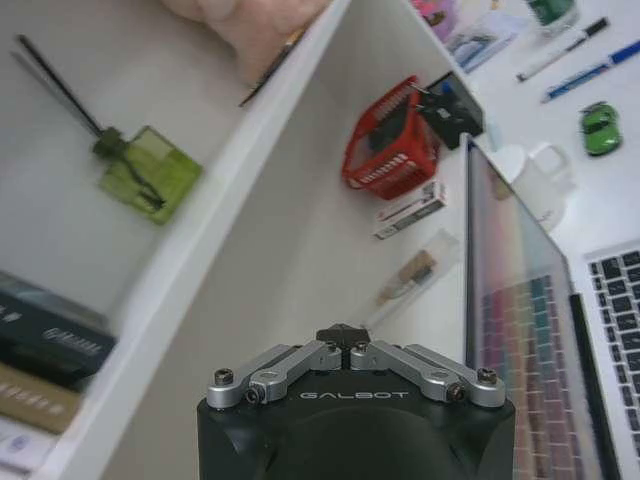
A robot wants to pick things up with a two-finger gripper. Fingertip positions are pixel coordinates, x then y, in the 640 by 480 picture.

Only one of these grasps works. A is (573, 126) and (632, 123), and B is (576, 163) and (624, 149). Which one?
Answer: A

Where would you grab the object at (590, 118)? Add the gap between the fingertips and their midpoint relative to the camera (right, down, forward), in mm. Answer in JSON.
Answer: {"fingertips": [[575, 138], [628, 115]], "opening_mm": 59, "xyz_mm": [358, -152, 501]}

